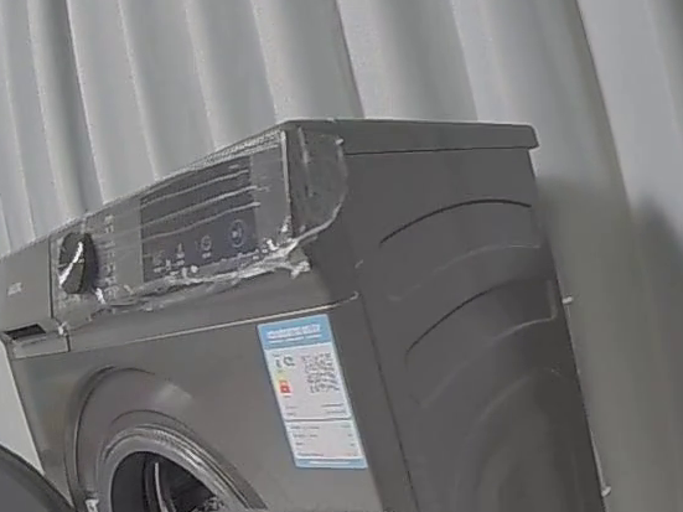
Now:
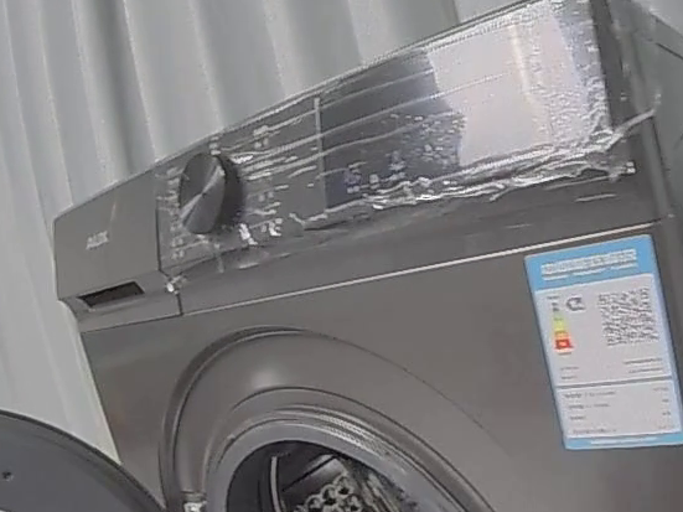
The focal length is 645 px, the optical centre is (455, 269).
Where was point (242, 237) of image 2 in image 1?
[98, 298]
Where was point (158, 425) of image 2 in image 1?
[59, 437]
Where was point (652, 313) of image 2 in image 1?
[333, 370]
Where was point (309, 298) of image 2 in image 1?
[143, 344]
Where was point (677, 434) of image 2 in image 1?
[360, 460]
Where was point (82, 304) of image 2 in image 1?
[7, 337]
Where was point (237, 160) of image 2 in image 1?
[96, 238]
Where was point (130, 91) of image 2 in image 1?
[83, 131]
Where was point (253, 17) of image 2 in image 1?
[183, 70]
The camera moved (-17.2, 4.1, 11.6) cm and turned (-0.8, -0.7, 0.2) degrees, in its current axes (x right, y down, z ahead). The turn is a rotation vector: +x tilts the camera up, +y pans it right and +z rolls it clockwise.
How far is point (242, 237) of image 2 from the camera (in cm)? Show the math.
In image 1: (98, 298)
Lens distortion: too large to triangulate
Depth by eye: about 42.5 cm
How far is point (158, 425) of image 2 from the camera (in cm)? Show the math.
In image 1: (59, 437)
Lens distortion: too large to triangulate
Depth by eye: about 56.7 cm
